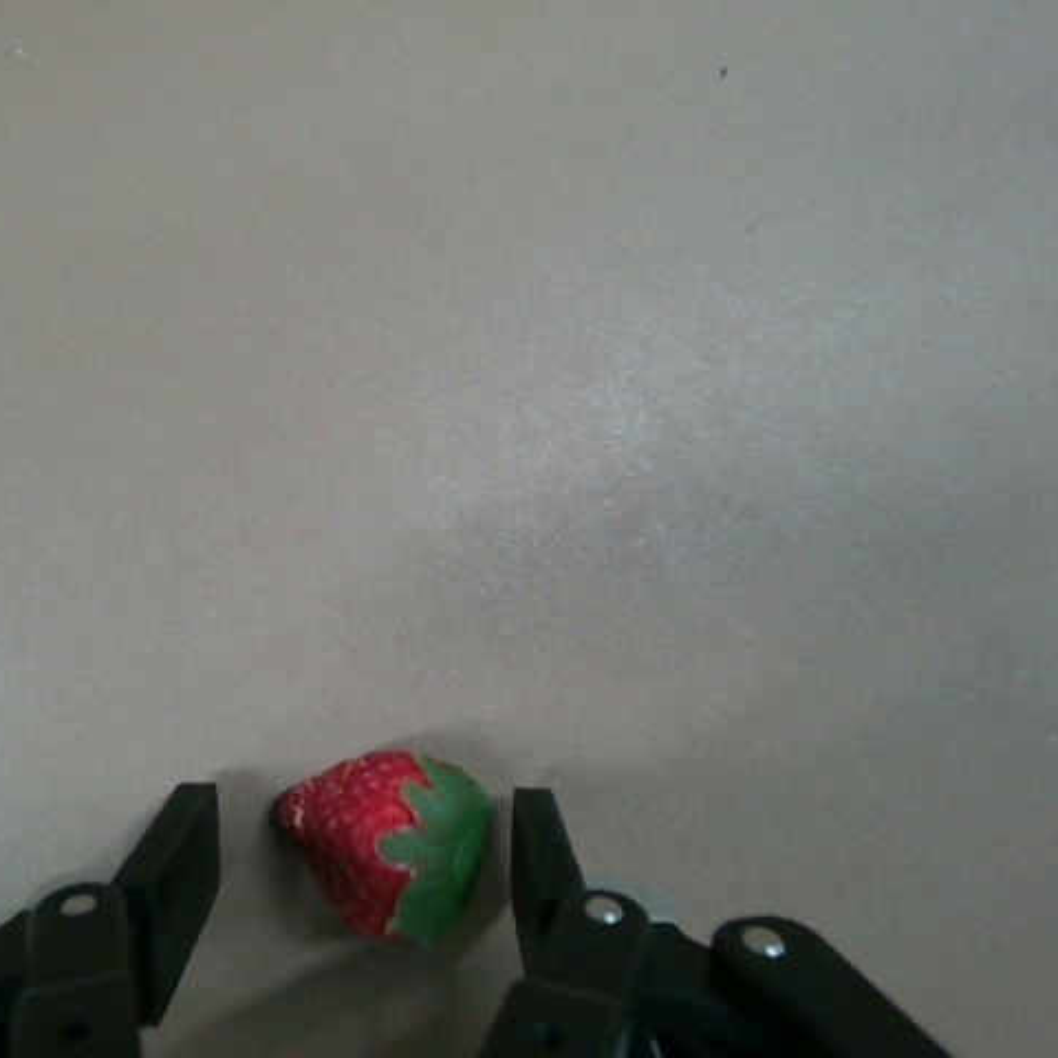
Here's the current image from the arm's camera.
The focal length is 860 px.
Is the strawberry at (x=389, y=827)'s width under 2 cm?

no

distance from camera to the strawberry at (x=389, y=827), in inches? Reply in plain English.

Looking through the camera, the strawberry at (x=389, y=827) is about 5.4 in away.

